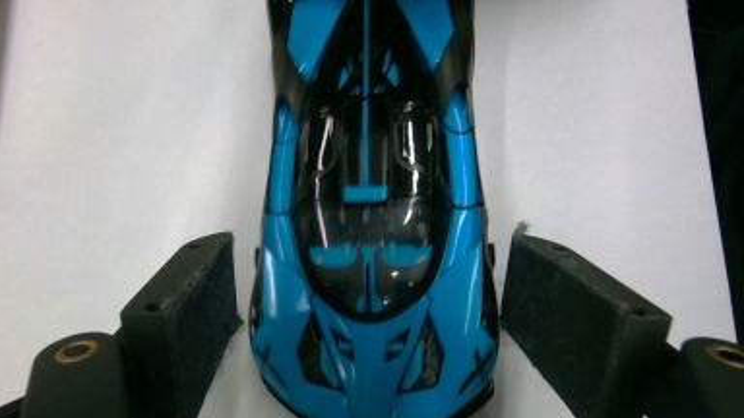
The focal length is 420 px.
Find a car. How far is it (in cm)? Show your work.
Pixel: (374, 314)
Opposite edges: (262, 222), (485, 222)
Span in the image = 485 − 262 = 223 px
True span ≈ 6.4 cm
Depth = focal length × true span / span in the image = 420 × 6.4 / 223 = 12.1 cm
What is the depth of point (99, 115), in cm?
17.9
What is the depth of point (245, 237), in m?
0.151
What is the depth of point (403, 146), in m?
0.118
